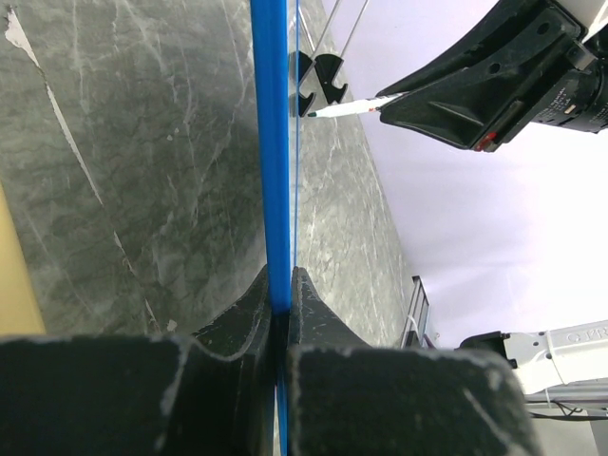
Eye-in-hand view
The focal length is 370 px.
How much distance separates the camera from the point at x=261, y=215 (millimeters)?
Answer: Approx. 320 mm
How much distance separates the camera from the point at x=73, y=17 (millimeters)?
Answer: Approx. 201 mm
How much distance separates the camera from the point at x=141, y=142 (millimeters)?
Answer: Approx. 222 mm
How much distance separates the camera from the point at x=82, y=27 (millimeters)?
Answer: Approx. 205 mm
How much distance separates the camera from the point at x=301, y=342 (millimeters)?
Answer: Approx. 76 mm
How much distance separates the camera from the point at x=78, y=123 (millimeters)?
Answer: Approx. 189 mm
